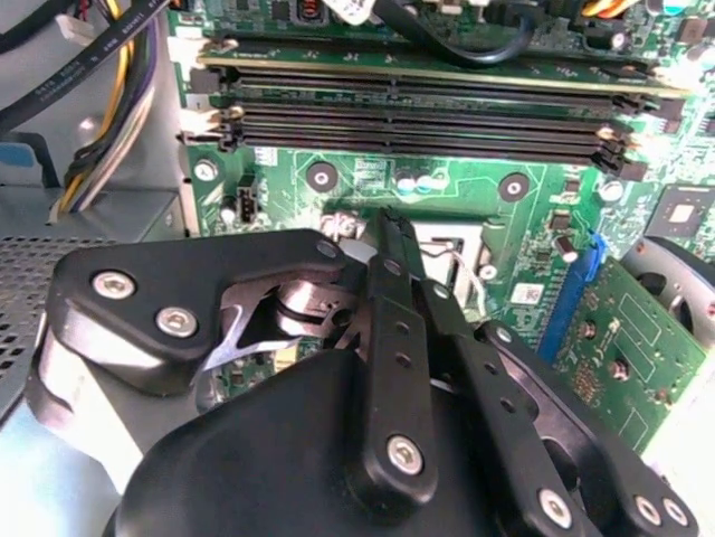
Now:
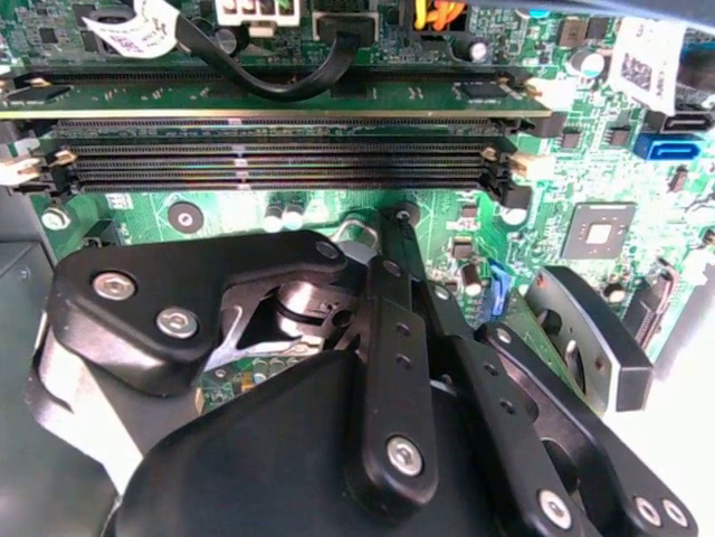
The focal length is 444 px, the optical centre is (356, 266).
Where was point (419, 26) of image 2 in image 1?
[588, 13]
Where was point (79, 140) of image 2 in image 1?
[246, 98]
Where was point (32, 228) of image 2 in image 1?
[176, 180]
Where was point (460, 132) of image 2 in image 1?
[579, 113]
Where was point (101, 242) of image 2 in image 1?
[249, 192]
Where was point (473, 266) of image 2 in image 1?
[566, 238]
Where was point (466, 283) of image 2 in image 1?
[564, 251]
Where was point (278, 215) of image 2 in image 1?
[410, 178]
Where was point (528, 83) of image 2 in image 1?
[655, 70]
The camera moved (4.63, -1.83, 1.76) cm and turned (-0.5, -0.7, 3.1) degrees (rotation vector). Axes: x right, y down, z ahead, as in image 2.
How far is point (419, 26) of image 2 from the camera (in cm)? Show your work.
Match in image 1: (588, 13)
Lens distortion: small
Corrected for the turn = (588, 13) rotated by (0.5, 0.7, -3.1) degrees = (582, -6)
Shift in x = 582 - 419 = 163 px
Pixels from centre = 582 - 356 = 226 px
Depth = (focal length · move right - pixels from centre · move ahead) / shift = (444 · 4.63 - 226 · 1.76) / 163 = (2055.72 - 397.76) / 163 = 1657.96 / 163 = 10.2 cm
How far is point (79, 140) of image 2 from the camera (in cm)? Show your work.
Match in image 1: (246, 98)
Lens distortion: small
Corrected for the turn = (246, 98) rotated by (0.5, 0.7, -3.1) degrees = (242, 100)
Shift in x = 242 - 79 = 163 px
Pixels from centre = 242 - 356 = -114 px
Depth = (focal length · move right - pixels from centre · move ahead) / shift = (444 · 4.63 - (-114) · 1.76) / 163 = (2055.72 - (-200.64)) / 163 = 2256.36 / 163 = 13.8 cm
